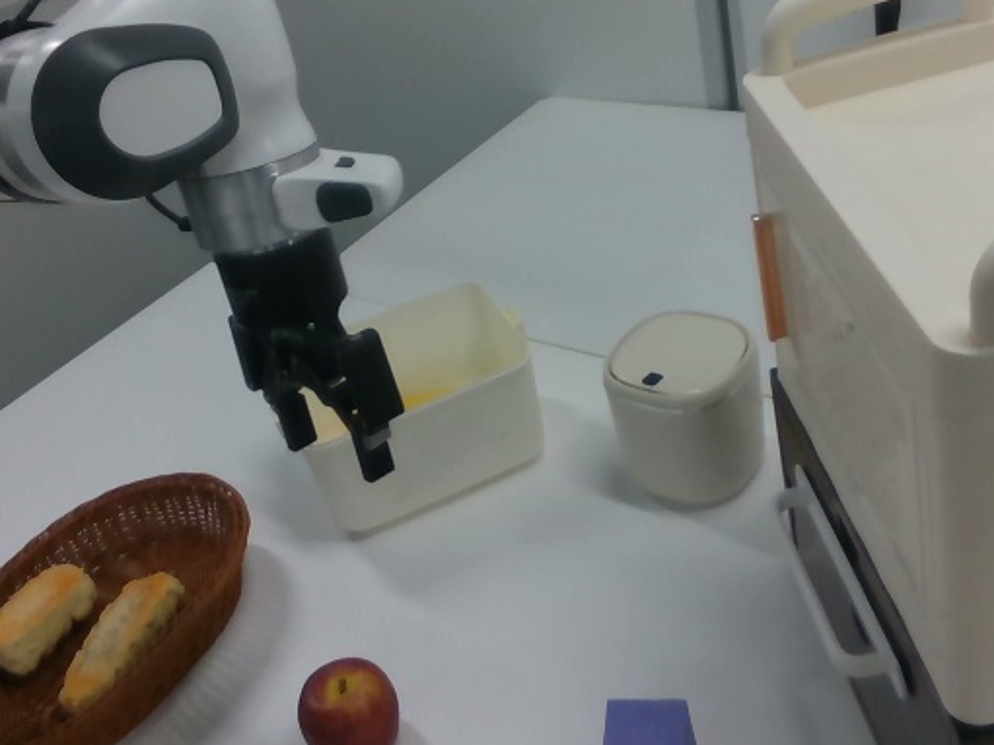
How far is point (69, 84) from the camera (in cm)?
59.3
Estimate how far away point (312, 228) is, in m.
0.730
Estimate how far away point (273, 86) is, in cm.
68.3
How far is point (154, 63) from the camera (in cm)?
61.1
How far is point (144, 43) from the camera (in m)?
0.615
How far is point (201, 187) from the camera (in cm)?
69.1
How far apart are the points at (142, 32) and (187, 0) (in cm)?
3.6
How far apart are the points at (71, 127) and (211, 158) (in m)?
0.097
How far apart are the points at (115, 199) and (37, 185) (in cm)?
4.5
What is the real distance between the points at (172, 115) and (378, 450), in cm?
24.9
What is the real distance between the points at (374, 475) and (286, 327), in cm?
11.3
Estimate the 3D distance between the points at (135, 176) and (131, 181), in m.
0.004
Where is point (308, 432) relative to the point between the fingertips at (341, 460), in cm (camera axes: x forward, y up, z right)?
3.2, 1.6, -2.8
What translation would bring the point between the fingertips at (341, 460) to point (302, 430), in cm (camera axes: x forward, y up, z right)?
2.8, 1.7, -3.1
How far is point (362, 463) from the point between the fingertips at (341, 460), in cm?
5.1
